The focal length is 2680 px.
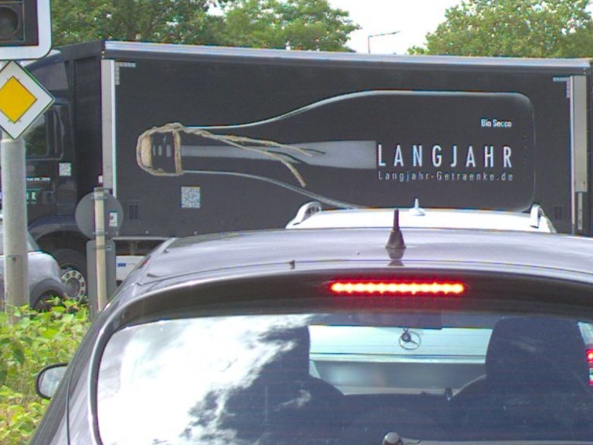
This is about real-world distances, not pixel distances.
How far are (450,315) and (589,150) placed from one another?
31.9 metres

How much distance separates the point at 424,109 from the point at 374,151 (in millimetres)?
956

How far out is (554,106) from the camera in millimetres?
36495

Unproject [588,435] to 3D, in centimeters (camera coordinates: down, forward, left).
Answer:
(42, 535, -58)

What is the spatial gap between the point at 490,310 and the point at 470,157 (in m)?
30.9

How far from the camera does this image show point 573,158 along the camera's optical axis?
36.5m

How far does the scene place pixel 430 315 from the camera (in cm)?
522

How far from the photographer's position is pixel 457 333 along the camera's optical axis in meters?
4.98

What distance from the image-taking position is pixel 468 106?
35751 millimetres

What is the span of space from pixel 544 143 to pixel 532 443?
31.0 m

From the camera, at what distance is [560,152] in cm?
3644

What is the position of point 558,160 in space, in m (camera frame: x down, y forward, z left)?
(-0.83, 36.38, -3.57)

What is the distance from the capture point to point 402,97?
116ft

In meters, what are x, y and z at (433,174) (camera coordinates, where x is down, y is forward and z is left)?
(-0.64, 35.55, -1.82)

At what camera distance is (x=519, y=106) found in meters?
36.3

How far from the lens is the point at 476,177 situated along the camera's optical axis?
35.8m
